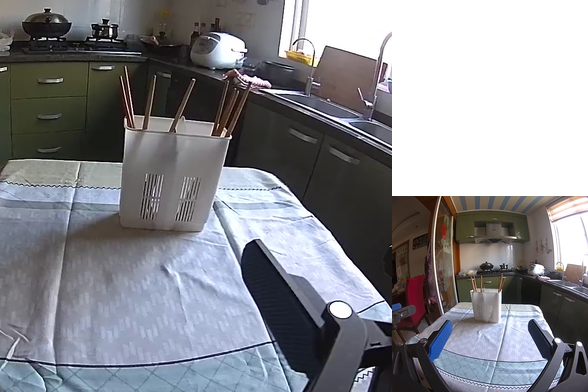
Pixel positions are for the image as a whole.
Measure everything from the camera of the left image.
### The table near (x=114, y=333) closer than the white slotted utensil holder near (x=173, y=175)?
Yes

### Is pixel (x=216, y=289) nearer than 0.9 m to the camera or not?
Yes

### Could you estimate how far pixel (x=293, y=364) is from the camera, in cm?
8.1 cm

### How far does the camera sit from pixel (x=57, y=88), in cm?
162.2 cm

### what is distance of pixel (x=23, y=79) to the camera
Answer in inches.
57.7 in

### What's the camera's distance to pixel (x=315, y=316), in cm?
8.1 cm

